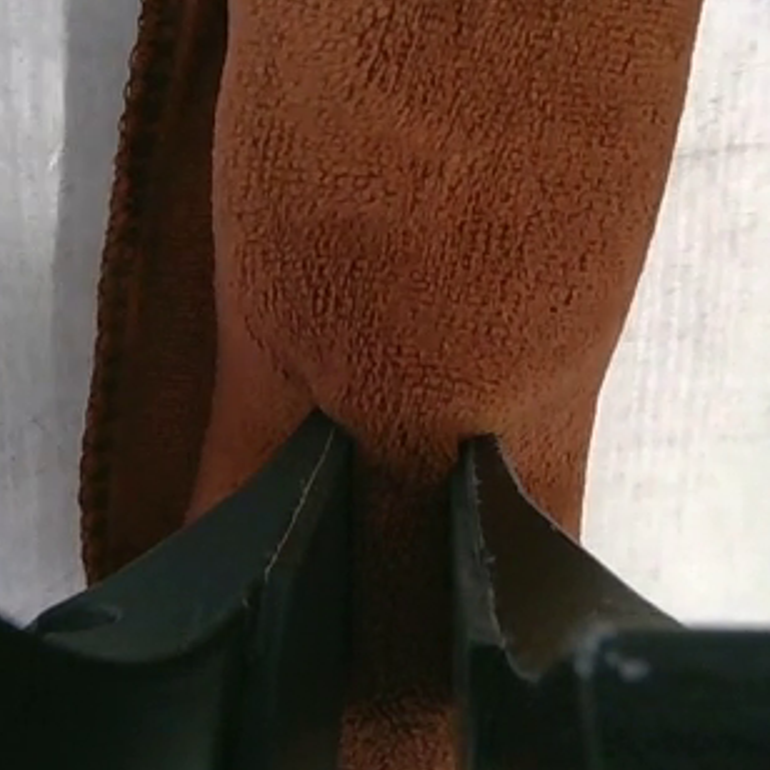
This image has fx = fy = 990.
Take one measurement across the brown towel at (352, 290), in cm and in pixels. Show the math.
True span: about 7.6 cm
Edge pixels: (105, 264), (620, 320)
Span in pixels = sqrt((620 - 105)^2 + (320 - 264)^2) = 518 px
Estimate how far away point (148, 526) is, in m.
0.157
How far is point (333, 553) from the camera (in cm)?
11.1
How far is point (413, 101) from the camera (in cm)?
11.8
